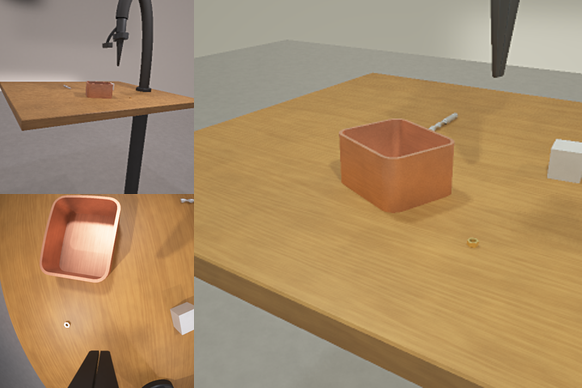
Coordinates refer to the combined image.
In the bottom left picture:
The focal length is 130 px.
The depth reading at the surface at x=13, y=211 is 224 millimeters.
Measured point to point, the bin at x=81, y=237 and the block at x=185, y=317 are 218 millimeters apart.
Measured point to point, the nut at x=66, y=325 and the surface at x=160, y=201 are 292 millimeters apart.
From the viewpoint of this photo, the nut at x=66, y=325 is 240 millimeters away.
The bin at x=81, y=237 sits 210 millimeters from the camera.
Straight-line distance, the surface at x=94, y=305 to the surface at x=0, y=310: 1528 millimeters.
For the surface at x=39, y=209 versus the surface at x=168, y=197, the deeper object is the surface at x=39, y=209.
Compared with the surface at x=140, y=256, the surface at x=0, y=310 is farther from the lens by 1038 millimeters.
